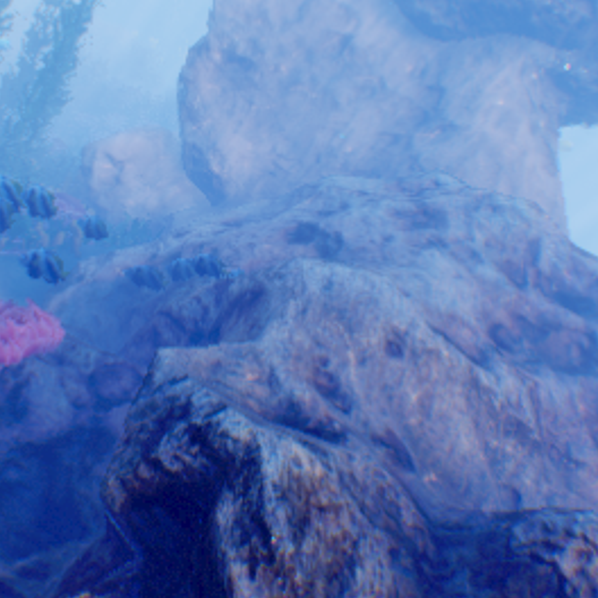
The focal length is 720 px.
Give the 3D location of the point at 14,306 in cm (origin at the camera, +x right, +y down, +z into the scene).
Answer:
(-352, 7, 868)

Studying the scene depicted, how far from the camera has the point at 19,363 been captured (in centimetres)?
806

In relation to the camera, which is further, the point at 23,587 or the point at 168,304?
the point at 168,304

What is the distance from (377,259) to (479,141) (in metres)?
6.86

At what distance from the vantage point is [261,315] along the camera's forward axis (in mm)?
8002

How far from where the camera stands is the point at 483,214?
11.9 metres

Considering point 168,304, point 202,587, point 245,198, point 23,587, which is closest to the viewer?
point 202,587

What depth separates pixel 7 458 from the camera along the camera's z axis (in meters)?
7.42

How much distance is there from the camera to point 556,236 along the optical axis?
12462mm

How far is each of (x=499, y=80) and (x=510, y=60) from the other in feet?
2.12

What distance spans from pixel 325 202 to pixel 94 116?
62.5ft

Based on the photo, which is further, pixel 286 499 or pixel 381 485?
pixel 381 485

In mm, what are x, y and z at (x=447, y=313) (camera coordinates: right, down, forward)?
(1728, 87, 9261)

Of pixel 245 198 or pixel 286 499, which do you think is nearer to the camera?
pixel 286 499

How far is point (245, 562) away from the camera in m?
4.35

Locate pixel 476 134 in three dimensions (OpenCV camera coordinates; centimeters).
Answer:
(380, -369, 1609)

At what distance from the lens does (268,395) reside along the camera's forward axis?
21.8 ft

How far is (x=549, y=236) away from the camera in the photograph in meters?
12.4

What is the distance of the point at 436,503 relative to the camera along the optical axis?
6.75 meters

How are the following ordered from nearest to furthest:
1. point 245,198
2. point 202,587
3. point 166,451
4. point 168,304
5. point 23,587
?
point 202,587, point 166,451, point 23,587, point 168,304, point 245,198

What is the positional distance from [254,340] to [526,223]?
6239 millimetres

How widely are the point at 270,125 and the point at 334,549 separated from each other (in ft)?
46.0

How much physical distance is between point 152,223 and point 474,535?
40.0ft
